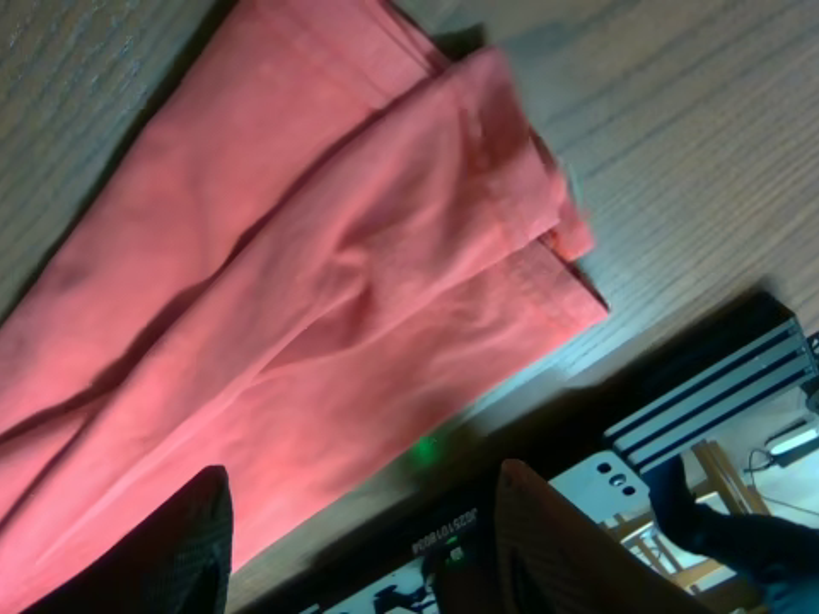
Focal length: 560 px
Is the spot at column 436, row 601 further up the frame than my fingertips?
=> No.
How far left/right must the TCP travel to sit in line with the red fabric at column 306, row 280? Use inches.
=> 0.7 inches to the left to line up with the red fabric at column 306, row 280.
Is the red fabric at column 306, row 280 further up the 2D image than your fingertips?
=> Yes.
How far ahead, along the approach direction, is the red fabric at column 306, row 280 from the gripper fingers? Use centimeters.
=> Approx. 9.6 centimeters.
